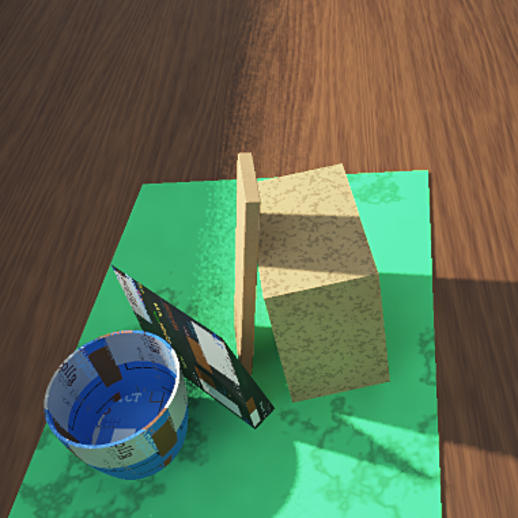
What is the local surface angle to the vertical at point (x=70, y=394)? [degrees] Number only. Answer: 7
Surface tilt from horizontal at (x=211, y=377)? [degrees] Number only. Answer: 90
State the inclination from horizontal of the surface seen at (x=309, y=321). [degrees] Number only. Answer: 90
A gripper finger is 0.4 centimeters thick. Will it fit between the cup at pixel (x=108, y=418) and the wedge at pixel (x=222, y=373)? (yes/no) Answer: yes
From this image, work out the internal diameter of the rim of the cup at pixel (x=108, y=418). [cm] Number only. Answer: 8.5
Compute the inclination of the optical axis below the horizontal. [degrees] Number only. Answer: 44
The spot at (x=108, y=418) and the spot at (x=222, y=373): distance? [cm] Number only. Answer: 10.5
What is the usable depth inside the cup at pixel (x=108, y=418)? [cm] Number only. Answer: 5.6
